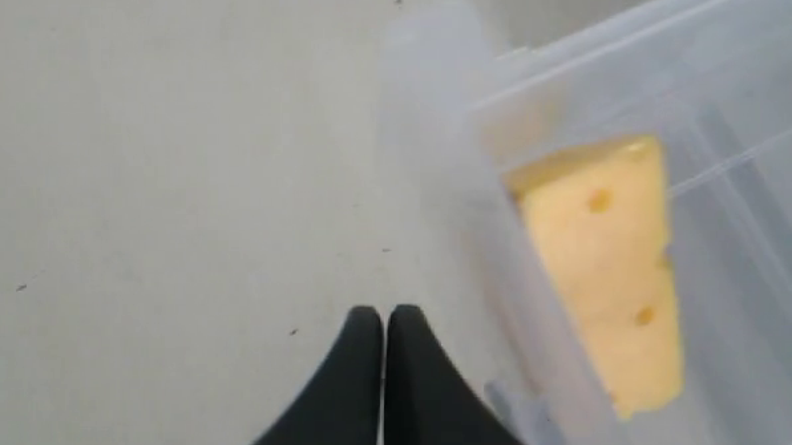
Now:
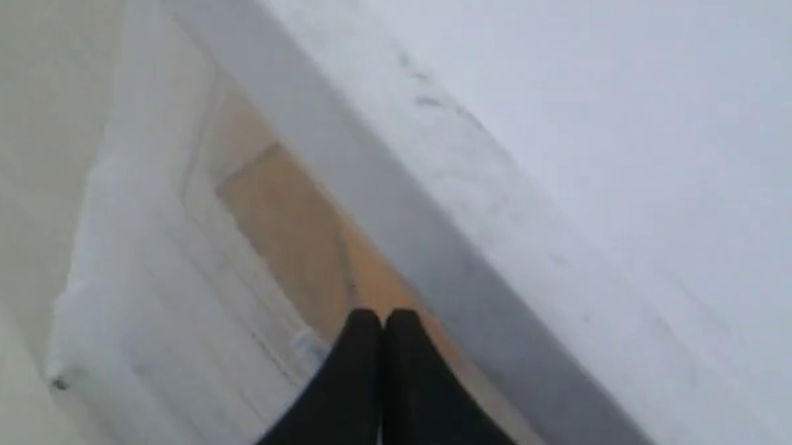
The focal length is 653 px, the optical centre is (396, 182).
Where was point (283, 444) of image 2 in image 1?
on the gripper
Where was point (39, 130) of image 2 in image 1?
out of view
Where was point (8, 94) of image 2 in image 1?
out of view
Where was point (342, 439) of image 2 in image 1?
on the gripper
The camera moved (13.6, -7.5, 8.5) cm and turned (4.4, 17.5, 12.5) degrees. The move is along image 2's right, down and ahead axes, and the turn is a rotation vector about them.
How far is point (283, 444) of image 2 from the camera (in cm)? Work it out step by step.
Same point in image 1: it moves with the camera, so can't triangulate
Estimated depth ≈ 7.9 cm
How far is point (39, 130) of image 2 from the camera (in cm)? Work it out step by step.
Same point in image 1: out of view, so can't triangulate
Estimated depth ≈ 34.0 cm
